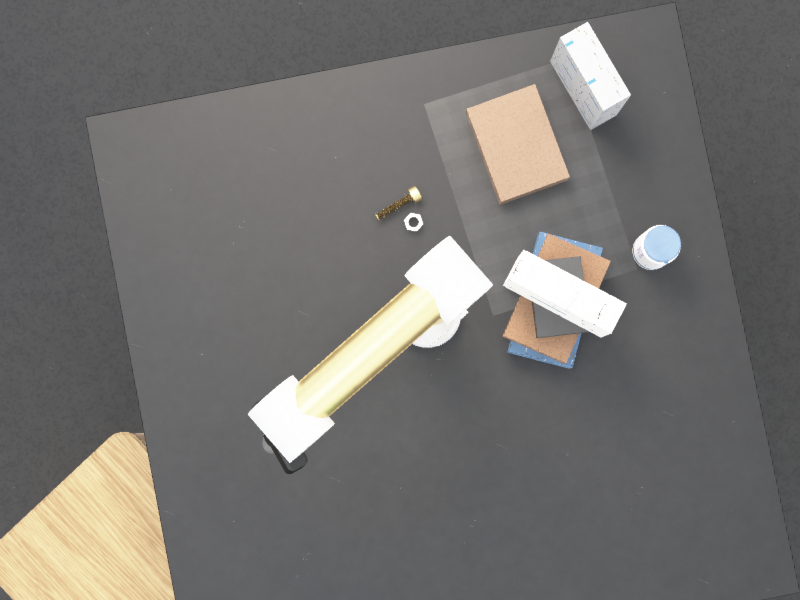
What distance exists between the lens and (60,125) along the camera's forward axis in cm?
418.1

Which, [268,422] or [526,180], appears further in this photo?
[526,180]

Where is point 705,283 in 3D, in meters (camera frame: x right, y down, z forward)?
(0.584, -0.032, 3.330)

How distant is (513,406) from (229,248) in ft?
2.035

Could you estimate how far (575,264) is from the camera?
3.200m

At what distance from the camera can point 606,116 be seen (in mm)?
3266

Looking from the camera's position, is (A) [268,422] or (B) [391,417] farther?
(B) [391,417]

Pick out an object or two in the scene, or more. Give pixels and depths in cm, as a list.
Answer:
- bolt [401,202]: 331.7 cm
- jar [656,247]: 318.4 cm

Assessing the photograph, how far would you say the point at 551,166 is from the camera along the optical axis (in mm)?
3295

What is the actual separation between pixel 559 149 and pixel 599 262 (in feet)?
0.772

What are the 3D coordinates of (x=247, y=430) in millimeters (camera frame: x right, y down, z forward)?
(-290, 248, 3310)

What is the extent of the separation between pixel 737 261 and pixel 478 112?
111.3 centimetres

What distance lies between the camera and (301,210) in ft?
10.953

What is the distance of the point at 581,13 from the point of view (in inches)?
165.38

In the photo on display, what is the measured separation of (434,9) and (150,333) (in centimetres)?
129.2

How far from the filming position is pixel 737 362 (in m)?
3.320

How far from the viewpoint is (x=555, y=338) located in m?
3.222
